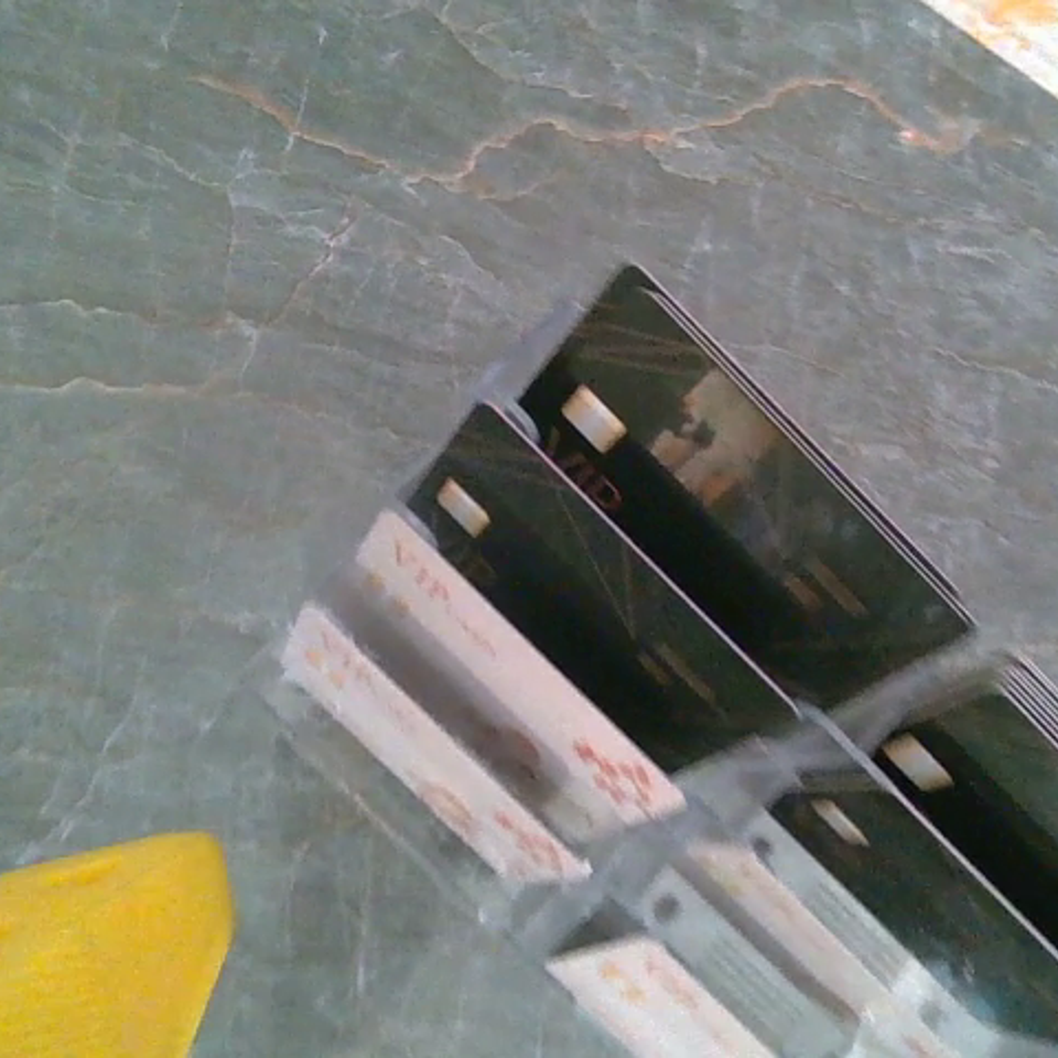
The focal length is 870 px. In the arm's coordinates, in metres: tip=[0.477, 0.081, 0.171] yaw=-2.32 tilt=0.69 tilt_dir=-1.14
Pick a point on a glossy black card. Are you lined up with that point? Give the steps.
Glossy black card: at (521, 530)
Spot straight below the gripper: (510, 768)
Offset right in the picture ~ -0.004 m
Offset up in the picture ~ 0.050 m
Picture right, in the arm's axes = (cos(yaw), sin(yaw)) = (cos(-2.32), sin(-2.32)) = (-0.681, -0.732)
Picture up, in the arm's axes = (-sin(yaw), cos(yaw)) = (0.732, -0.681)
Move = offset right * picture right + offset up * picture up = -0.004 * (-0.681, -0.732) + 0.050 * (0.732, -0.681) = (0.039, -0.031) m
Target = tip + move = (0.477, 0.081) + (0.039, -0.031) = (0.516, 0.050) m
Distance to move = sqrt(0.039**2 + (-0.031)**2) = 0.050 m
Lined up (within 0.02 m)? 0.050 >= 0.02, so no
